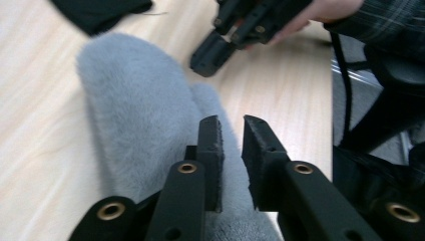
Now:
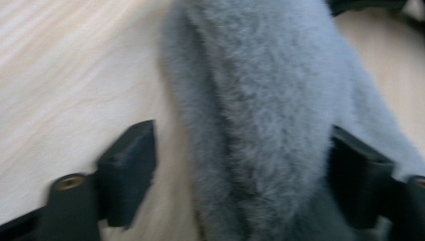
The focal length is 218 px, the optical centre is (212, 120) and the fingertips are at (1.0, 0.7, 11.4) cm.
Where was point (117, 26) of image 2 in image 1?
[64, 100]
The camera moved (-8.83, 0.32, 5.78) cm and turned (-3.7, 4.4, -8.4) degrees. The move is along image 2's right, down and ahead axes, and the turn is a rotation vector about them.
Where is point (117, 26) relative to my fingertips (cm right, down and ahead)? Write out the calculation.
Match in image 1: (64, 100)
Lens distortion: small
Corrected for the turn = (64, 100) rotated by (3.7, -4.4, 8.4) degrees = (42, 60)
Shift in x = 42 - 117 = -75 px
Pixels from centre = 42 - 212 = -170 px
Depth = (focal length * move right - pixels from centre * move ahead) / shift = (218 * (-8.83) - (-170) * 5.78) / (-75) = (-1924.94 - (-982.6)) / (-75) = -942.34 / (-75) = 12.6 cm
Right of the camera = (x - centre x) * depth / focal length = (117 - 212) * 12.6 / 218 = -5.5 cm
Down from the camera = (y - centre y) * depth / focal length = (26 - 120) * 12.6 / 218 = -5.4 cm
Offset = (right, down, depth) - fingertips = (-5.5, -5.4, 12.6) - (1.0, 0.7, 11.4) = (-6.5, -6.1, 1.2) cm
Between the fingers? no
